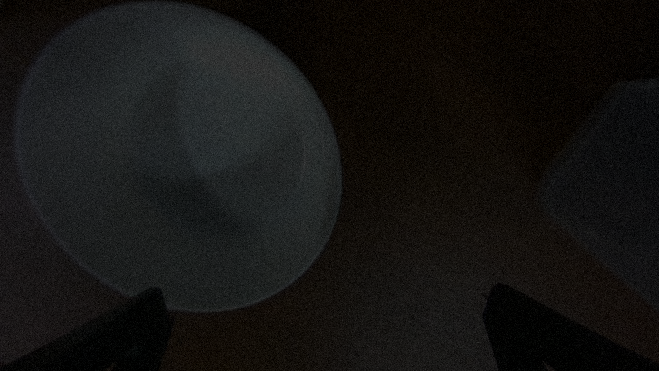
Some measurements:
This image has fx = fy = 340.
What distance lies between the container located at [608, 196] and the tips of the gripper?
Approximately 16.9 cm
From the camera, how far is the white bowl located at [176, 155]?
Approximately 16.9 cm
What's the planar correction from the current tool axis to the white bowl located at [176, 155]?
7.8 cm left and 1.2 cm up
